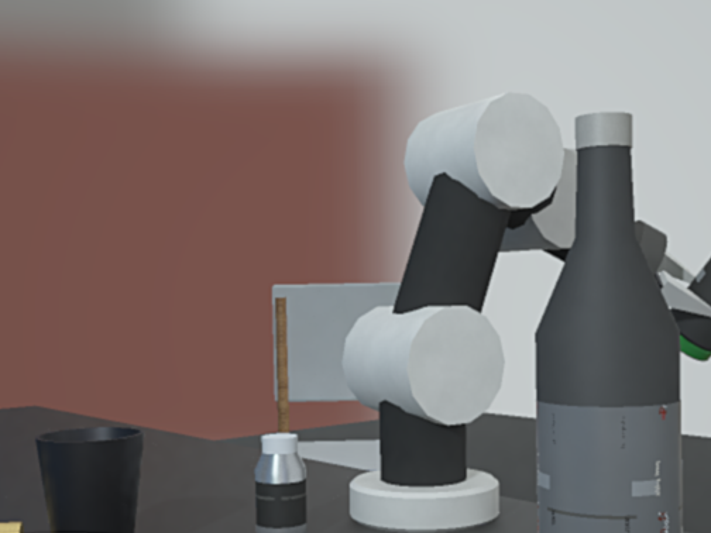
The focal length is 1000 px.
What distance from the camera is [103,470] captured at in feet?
2.50

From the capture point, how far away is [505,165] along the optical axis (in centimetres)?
90.8

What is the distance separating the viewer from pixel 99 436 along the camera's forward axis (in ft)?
2.74

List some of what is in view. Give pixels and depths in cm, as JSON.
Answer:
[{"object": "cup", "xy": [92, 480], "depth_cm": 75.9}, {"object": "bottle", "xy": [608, 447], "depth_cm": 49.5}]

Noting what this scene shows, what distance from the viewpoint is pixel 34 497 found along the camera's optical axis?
3.463 ft

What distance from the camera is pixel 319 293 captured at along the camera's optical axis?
2.46 meters

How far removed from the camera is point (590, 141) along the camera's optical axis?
525mm

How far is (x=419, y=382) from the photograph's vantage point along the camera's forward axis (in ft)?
2.80

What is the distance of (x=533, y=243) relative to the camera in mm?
1058

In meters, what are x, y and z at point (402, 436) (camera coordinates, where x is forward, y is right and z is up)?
(0.888, 0.042, -0.152)

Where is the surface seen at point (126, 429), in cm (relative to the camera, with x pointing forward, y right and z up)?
(82.9, -19.0, -13.5)
